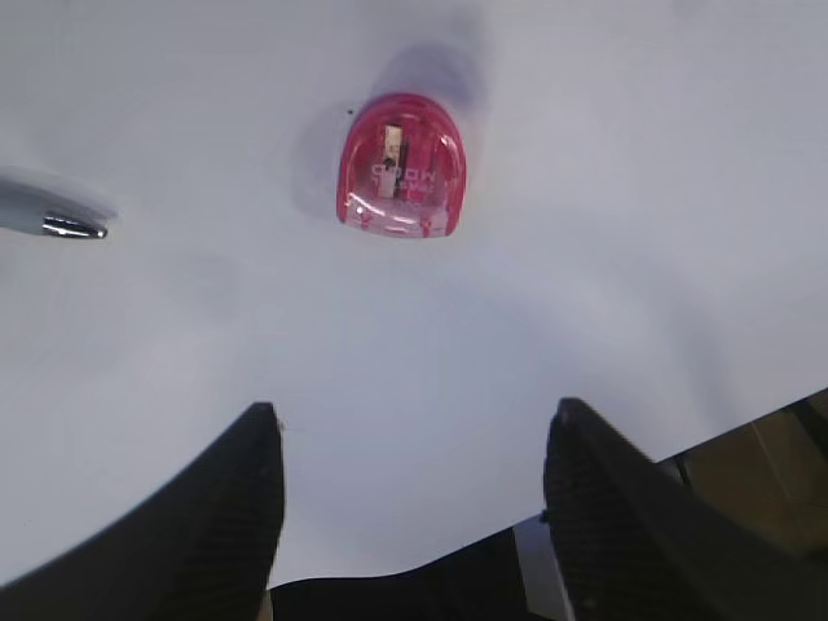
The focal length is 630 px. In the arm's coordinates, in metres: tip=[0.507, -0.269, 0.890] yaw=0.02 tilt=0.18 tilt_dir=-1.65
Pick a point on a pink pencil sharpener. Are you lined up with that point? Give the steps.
Pink pencil sharpener: at (404, 158)
Going straight down, the gripper lands at: (410, 218)
Offset right in the picture ~ -0.002 m
Offset up in the picture ~ 0.018 m
Picture right, in the arm's axes = (cos(yaw), sin(yaw)) = (cos(0.02), sin(0.02)) = (1.000, 0.020)
Picture up, in the arm's axes = (-sin(yaw), cos(yaw)) = (-0.020, 1.000)
Move = offset right * picture right + offset up * picture up = -0.002 * (1.000, 0.020) + 0.018 * (-0.020, 1.000) = (-0.002, 0.018) m
Goal = tip + move = (0.507, -0.269) + (-0.002, 0.018) = (0.505, -0.251) m
Length of the move = sqrt((-0.002)**2 + 0.018**2) = 0.018 m
Lined up (within 0.02 m)? 0.018 < 0.02, so yes
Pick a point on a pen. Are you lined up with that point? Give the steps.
Pen: at (30, 212)
Going straight down, the gripper lands at: (410, 218)
Offset right in the picture ~ -0.113 m
Offset up in the picture ~ -0.003 m
Picture right, in the arm's axes = (cos(yaw), sin(yaw)) = (cos(0.02), sin(0.02)) = (1.000, 0.020)
Picture up, in the arm's axes = (-sin(yaw), cos(yaw)) = (-0.020, 1.000)
Move = offset right * picture right + offset up * picture up = -0.113 * (1.000, 0.020) + (-0.003) * (-0.020, 1.000) = (-0.113, -0.005) m
Goal = tip + move = (0.507, -0.269) + (-0.113, -0.005) = (0.394, -0.274) m
Length of the move = sqrt((-0.113)**2 + (-0.005)**2) = 0.113 m
Lined up (within 0.02 m)? 0.113 >= 0.02, so no
